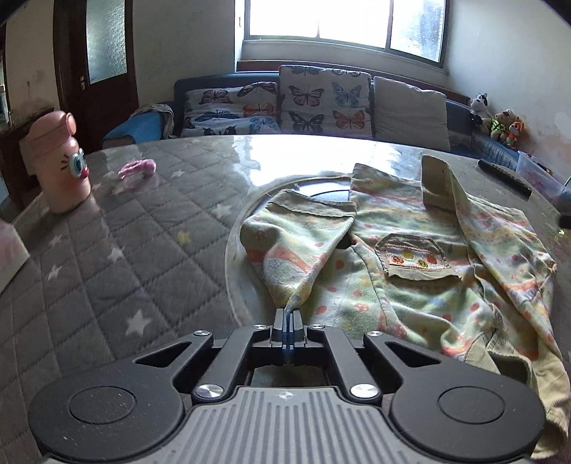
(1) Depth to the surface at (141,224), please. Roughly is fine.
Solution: 28cm.
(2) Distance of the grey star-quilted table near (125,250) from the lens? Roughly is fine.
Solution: 25cm.
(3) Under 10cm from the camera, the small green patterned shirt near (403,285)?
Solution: Nope.
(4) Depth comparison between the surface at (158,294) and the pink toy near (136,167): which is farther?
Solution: The pink toy near (136,167).
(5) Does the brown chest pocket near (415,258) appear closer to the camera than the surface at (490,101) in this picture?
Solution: Yep.
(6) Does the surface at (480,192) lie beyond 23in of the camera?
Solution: Nope.
